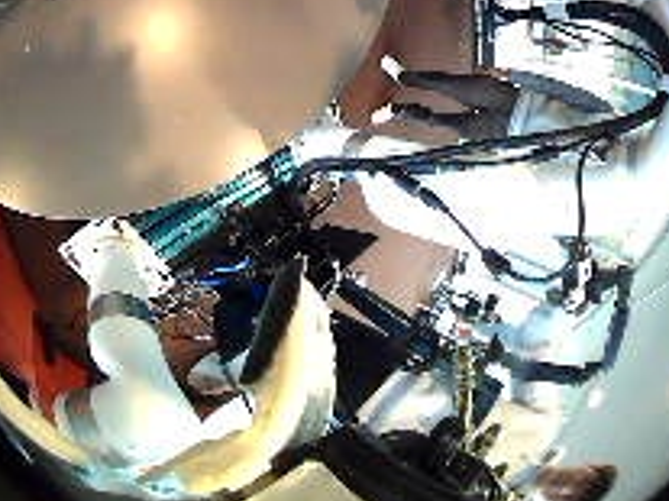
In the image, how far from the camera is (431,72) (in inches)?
42.91

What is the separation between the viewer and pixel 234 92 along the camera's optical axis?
26.9cm

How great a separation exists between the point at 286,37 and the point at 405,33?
1.566 meters

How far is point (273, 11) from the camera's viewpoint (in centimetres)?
22.3

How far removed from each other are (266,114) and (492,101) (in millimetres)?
1192

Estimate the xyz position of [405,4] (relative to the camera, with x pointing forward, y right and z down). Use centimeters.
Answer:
(102.1, 46.4, -159.3)

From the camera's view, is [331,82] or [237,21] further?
[331,82]

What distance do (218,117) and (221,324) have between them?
398 mm

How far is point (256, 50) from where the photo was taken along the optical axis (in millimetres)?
249

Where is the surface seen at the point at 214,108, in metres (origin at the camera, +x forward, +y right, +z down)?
(0.267, -0.164, -0.172)

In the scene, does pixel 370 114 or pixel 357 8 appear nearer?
pixel 357 8

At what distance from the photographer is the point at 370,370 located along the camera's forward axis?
0.728 metres

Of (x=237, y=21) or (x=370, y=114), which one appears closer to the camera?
(x=237, y=21)

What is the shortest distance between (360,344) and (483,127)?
1166 millimetres

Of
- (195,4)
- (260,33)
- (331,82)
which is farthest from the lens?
(331,82)

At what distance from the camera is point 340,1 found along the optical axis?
26.0 cm

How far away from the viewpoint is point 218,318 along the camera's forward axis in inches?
20.56

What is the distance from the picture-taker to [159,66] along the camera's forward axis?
195 millimetres

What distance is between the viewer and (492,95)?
34.88 inches

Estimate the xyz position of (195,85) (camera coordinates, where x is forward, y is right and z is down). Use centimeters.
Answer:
(23.4, -18.2, -18.7)

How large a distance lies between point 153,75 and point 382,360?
2.726ft

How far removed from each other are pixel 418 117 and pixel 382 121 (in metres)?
0.261

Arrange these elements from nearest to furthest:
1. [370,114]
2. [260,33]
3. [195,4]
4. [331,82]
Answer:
[195,4], [260,33], [331,82], [370,114]
